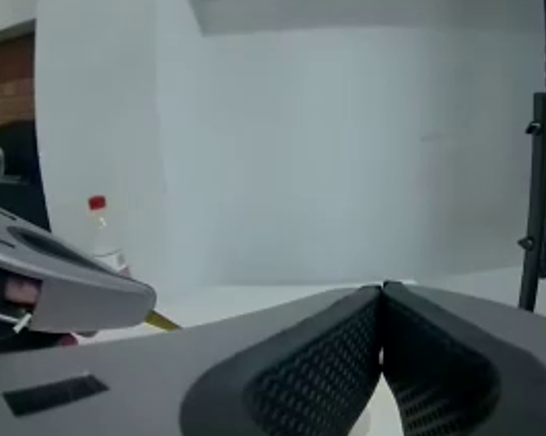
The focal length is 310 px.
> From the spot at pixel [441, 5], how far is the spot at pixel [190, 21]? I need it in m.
0.614 m
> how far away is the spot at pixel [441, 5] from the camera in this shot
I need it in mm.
528 mm
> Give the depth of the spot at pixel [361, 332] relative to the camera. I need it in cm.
9.8 cm
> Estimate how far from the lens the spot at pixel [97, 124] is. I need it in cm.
68.7 cm
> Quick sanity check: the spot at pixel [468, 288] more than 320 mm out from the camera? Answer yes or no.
yes
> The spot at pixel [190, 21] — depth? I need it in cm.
67.3 cm
